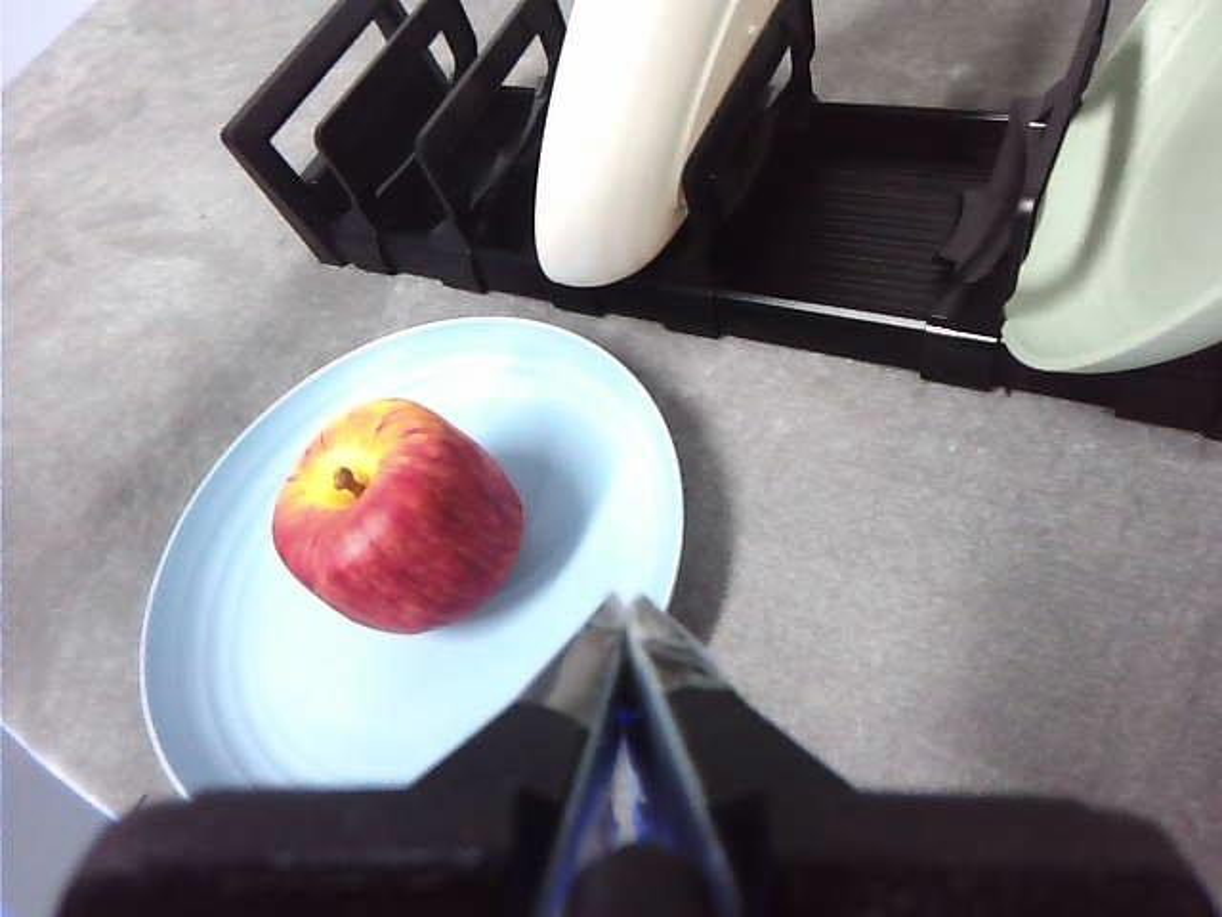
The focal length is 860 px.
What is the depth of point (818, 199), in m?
0.352
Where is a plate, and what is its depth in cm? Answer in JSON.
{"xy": [571, 421], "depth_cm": 32.5}
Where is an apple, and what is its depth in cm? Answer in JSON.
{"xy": [400, 514], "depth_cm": 24.8}
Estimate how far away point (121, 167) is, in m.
0.548
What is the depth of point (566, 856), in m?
0.079
